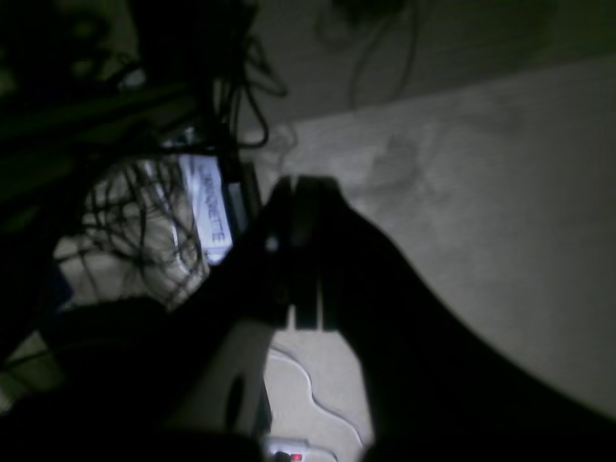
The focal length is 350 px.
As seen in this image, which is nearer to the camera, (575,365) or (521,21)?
(521,21)

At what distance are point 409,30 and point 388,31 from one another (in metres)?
0.032

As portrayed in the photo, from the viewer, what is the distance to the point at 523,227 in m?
0.656

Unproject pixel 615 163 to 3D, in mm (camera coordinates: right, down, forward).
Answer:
(540, -119, 608)

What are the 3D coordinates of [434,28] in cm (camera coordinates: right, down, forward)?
(19.4, -31.0, 53.5)

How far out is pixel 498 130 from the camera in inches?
23.25

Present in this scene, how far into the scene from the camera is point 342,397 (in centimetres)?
81.5

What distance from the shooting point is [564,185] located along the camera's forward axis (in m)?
0.624

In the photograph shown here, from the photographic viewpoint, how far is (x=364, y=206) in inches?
25.46

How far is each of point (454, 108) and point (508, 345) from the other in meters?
0.528

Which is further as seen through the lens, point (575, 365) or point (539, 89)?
point (575, 365)

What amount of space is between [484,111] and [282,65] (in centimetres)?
34.0

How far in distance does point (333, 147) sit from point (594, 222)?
1.677ft

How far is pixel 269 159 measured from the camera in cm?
61.6

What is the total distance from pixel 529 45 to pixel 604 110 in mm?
174

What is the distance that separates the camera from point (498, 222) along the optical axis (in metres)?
0.654

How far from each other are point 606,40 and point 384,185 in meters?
0.403

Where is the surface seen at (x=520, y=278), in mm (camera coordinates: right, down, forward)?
(423, 96, 698)

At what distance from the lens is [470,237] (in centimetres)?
66.6

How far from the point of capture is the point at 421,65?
55.5cm

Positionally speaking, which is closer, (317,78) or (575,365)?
(317,78)
